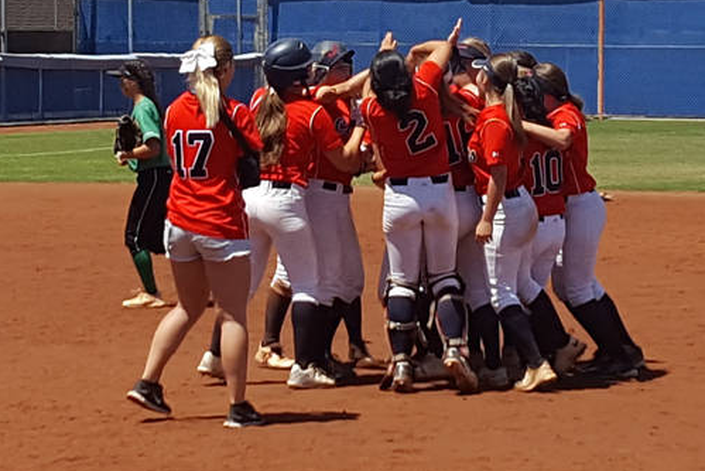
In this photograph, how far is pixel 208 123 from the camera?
9.63m

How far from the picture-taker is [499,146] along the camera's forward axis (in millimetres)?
10399

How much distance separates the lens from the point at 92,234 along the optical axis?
20.0 m

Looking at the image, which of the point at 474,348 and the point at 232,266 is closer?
the point at 232,266

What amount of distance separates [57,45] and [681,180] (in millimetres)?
28328

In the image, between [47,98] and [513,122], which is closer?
[513,122]

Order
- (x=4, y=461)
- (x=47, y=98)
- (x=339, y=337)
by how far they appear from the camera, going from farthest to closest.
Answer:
1. (x=47, y=98)
2. (x=339, y=337)
3. (x=4, y=461)

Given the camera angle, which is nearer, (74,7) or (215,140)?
(215,140)

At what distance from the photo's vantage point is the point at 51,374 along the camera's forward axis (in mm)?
11717

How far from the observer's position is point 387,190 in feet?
35.5

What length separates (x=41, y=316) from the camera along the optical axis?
14221 millimetres

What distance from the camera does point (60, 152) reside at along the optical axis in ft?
113

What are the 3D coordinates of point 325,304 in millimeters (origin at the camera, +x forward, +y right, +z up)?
(11153, -153, -397)

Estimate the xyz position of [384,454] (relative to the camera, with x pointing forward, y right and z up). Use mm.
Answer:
(9290, 156, -1045)

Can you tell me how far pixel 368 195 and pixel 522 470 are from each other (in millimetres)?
15997

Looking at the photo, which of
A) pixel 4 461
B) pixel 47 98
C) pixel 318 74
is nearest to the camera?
pixel 4 461

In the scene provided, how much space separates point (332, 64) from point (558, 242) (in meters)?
1.67

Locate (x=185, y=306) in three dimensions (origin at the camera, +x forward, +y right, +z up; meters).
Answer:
(9.87, -0.84, -0.36)

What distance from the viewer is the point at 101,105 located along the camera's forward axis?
48.0m

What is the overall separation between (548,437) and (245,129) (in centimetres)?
217

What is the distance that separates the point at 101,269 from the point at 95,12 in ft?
124

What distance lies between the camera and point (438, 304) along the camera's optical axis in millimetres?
10832

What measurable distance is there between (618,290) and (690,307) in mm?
1136
